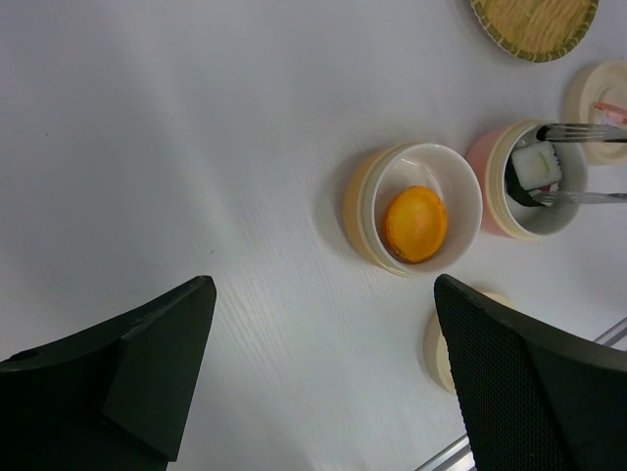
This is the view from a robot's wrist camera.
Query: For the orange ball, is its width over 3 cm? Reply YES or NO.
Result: YES
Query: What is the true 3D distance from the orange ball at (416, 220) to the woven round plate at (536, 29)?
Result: Roughly 25.1 cm
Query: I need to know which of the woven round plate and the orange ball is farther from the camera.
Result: The woven round plate
